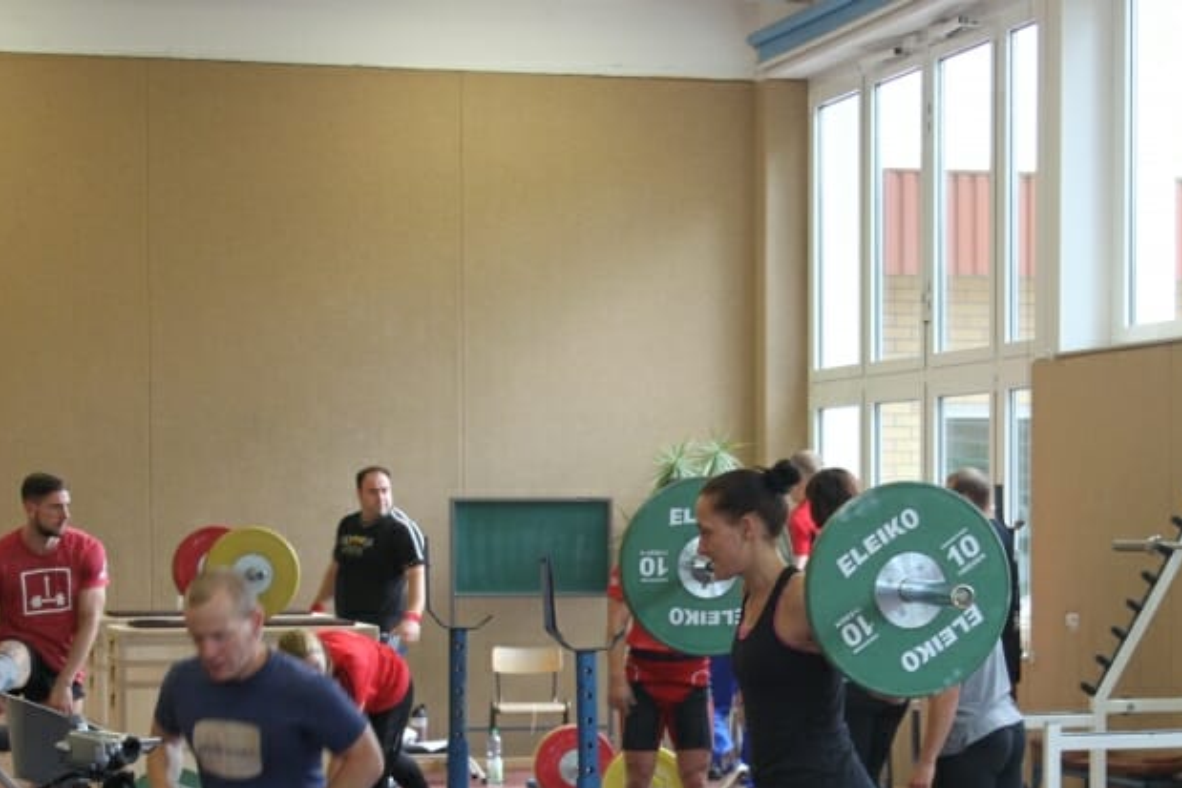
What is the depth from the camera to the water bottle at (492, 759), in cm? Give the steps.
Edges: (492, 725), (495, 787)
Real size across the view ≈ 31.0 cm
Apparent size = √((495 − 492)² + (787 − 725)²) = 62 px
Focal length ≈ 2330 px
Distance from the camera = focal length × real size ÷ apparent size = 2330 × 31.0 ÷ 62 = 1165.0 cm
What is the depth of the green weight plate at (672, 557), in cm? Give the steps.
Edges: (669, 483), (721, 657)
Real size across the view ≈ 36.8 cm
Apparent size = √((721 − 669)² + (657 − 483)²) = 182 px
Distance from the camera = focal length × real size ÷ apparent size = 2330 × 36.8 ÷ 182 = 471.1 cm
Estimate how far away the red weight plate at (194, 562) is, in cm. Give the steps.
Edges: (222, 525), (176, 592)
Real size across the view ≈ 34.9 cm
Apparent size = √((222 − 176)² + (592 − 525)²) = 81 px
Distance from the camera = focal length × real size ÷ apparent size = 2330 × 34.9 ÷ 81 = 1003.9 cm
